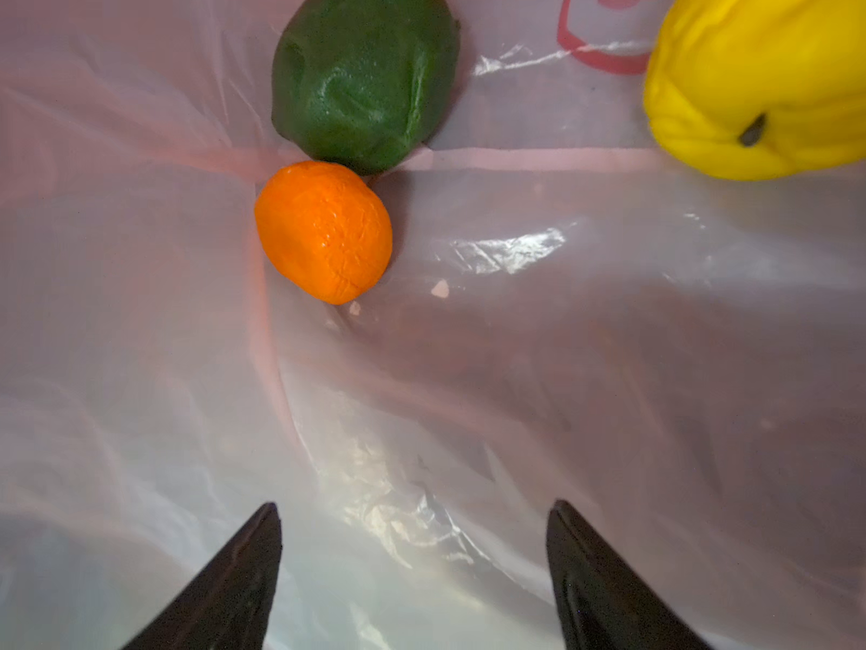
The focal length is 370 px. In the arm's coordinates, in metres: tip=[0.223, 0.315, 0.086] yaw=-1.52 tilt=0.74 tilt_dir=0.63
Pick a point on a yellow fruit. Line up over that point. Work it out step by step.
Yellow fruit: at (789, 84)
Where the gripper would land: (479, 459)
Gap right in the picture: about 0.093 m
Gap up in the picture: about 0.100 m
Picture right, in the arm's axes = (cos(yaw), sin(yaw)) = (cos(-1.52), sin(-1.52)) = (0.051, -0.999)
Picture up, in the arm's axes = (-sin(yaw), cos(yaw)) = (0.999, 0.051)
Move = gap right * picture right + gap up * picture up = 0.093 * (0.051, -0.999) + 0.100 * (0.999, 0.051) = (0.105, -0.088) m
Goal = tip + move = (0.223, 0.315) + (0.105, -0.088) = (0.328, 0.227) m
Distance to move = sqrt(0.105^2 + (-0.088)^2) = 0.137 m
Lined up before moving (within 0.02 m)? 0.137 >= 0.02, so no
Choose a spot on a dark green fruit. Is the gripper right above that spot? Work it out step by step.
Dark green fruit: at (365, 84)
Where the gripper would land: (479, 459)
Gap right in the picture: about -0.026 m
Gap up in the picture: about 0.138 m
Picture right, in the arm's axes = (cos(yaw), sin(yaw)) = (cos(-1.52), sin(-1.52)) = (0.051, -0.999)
Picture up, in the arm's axes = (-sin(yaw), cos(yaw)) = (0.999, 0.051)
Move = gap right * picture right + gap up * picture up = -0.026 * (0.051, -0.999) + 0.138 * (0.999, 0.051) = (0.137, 0.033) m
Goal = tip + move = (0.223, 0.315) + (0.137, 0.033) = (0.360, 0.348) m
Distance to move = sqrt(0.137^2 + 0.033^2) = 0.141 m
Lined up (within 0.02 m)? 0.141 >= 0.02, so no
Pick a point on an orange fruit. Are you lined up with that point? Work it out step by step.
Orange fruit: at (323, 232)
Where the gripper would land: (479, 459)
Gap right in the picture: about -0.048 m
Gap up in the picture: about 0.088 m
Picture right, in the arm's axes = (cos(yaw), sin(yaw)) = (cos(-1.52), sin(-1.52)) = (0.051, -0.999)
Picture up, in the arm's axes = (-sin(yaw), cos(yaw)) = (0.999, 0.051)
Move = gap right * picture right + gap up * picture up = -0.048 * (0.051, -0.999) + 0.088 * (0.999, 0.051) = (0.085, 0.052) m
Goal = tip + move = (0.223, 0.315) + (0.085, 0.052) = (0.308, 0.367) m
Distance to move = sqrt(0.085^2 + 0.052^2) = 0.100 m
Lined up (within 0.02 m)? 0.100 >= 0.02, so no
